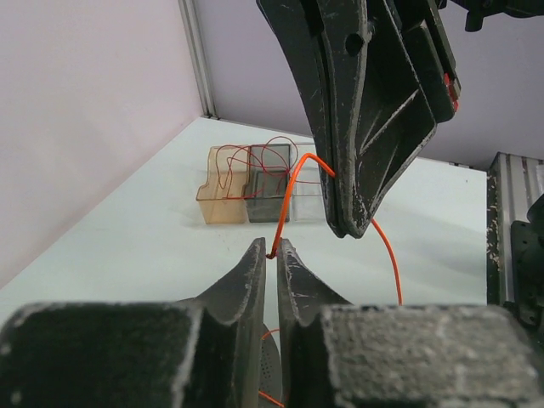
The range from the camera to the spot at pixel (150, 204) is 65.8 cm.
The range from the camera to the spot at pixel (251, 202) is 56.8 cm.
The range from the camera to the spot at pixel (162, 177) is 71.8 cm.
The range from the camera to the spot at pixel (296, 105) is 83.9 cm.
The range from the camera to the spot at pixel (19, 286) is 53.1 cm.
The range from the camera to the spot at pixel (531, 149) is 67.4 cm.
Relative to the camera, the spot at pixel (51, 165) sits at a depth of 56.8 cm.
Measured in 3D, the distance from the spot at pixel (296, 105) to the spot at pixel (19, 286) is 67.7 cm.
